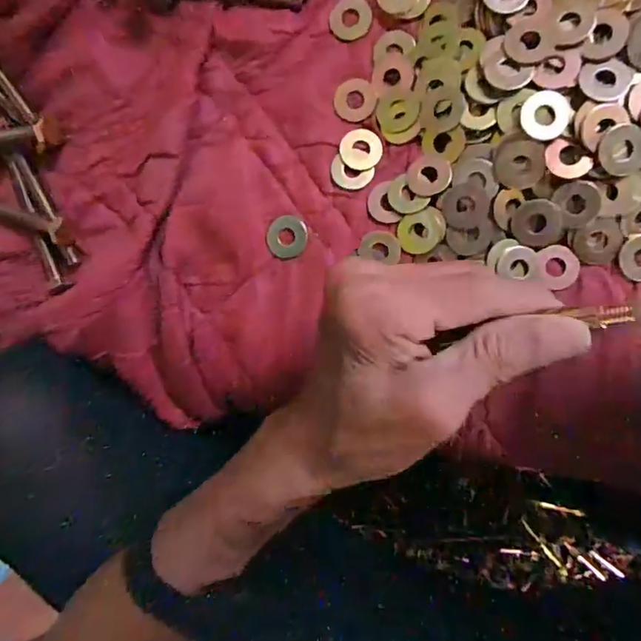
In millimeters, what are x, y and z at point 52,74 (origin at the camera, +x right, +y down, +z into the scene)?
(-166, -152, 312)

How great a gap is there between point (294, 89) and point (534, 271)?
0.177 m

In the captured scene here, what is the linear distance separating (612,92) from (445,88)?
0.274ft

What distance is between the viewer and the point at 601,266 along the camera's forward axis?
0.277 metres

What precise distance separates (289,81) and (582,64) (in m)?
0.161

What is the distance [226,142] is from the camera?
1.013 ft

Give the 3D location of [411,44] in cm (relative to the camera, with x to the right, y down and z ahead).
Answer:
(5.2, -15.8, 28.9)

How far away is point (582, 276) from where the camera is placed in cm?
27.9

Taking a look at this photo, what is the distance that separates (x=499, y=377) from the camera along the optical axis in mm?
185

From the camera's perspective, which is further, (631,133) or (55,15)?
(55,15)

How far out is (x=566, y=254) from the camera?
0.916ft

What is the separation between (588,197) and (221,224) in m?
0.208

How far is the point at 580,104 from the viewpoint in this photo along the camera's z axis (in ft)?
0.850

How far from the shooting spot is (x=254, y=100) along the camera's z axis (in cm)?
30.7

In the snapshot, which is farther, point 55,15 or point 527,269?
point 55,15

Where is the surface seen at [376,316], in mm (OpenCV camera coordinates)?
(19, -1, 172)

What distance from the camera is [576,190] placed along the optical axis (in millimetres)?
271

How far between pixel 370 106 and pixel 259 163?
0.241 feet

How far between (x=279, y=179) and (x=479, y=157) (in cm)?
11.6

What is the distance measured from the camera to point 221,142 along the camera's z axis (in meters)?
0.309

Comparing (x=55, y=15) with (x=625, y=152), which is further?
(x=55, y=15)
